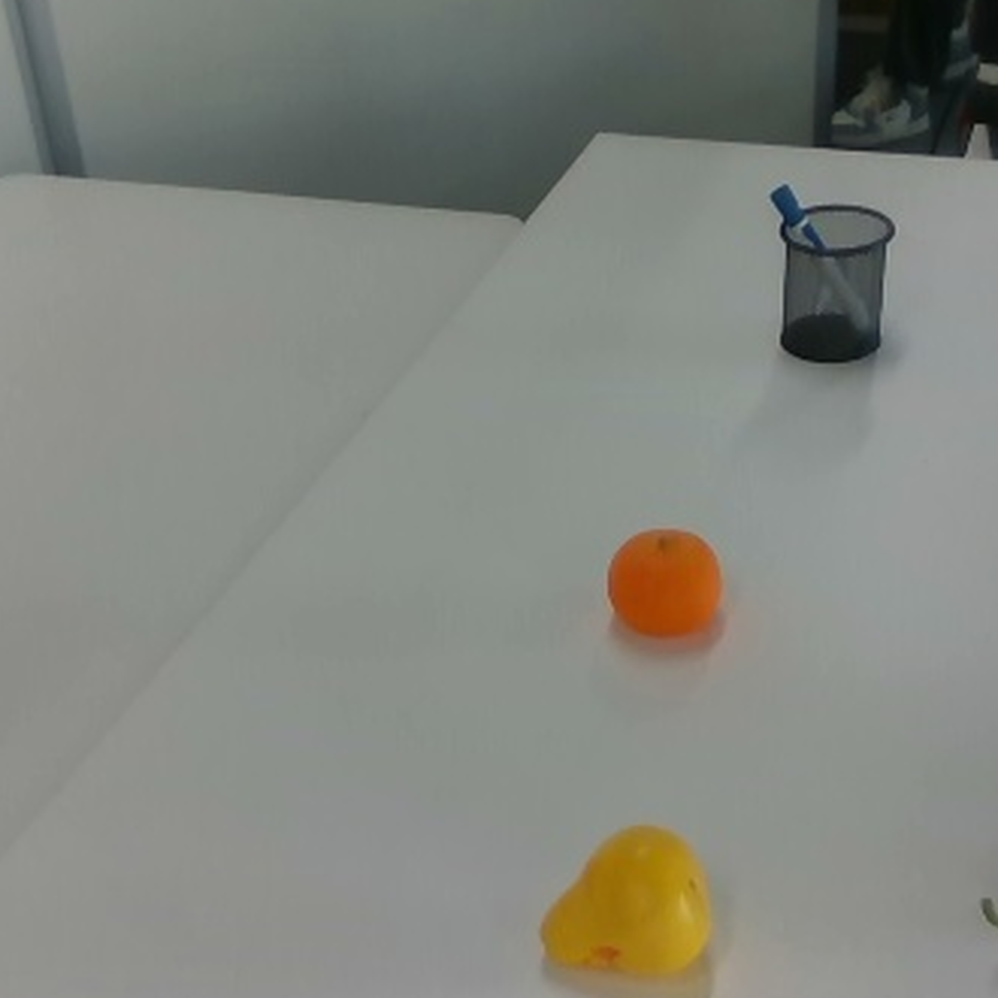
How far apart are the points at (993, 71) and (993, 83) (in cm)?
0.7
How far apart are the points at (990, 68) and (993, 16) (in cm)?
2.7
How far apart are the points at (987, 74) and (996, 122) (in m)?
0.031
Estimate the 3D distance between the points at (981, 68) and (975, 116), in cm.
2.6
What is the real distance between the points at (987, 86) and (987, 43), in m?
0.032
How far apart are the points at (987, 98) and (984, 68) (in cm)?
1.7
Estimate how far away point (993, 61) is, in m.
1.004
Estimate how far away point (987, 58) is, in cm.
99.7
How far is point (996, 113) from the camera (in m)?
1.021
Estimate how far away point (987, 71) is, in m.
1.010
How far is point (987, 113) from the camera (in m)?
1.023
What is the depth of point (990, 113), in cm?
102.2
